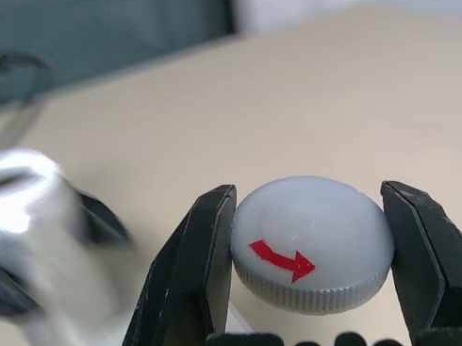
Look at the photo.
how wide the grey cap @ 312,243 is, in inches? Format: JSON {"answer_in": 1.9}
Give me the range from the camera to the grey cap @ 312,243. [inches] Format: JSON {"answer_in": 4.3}
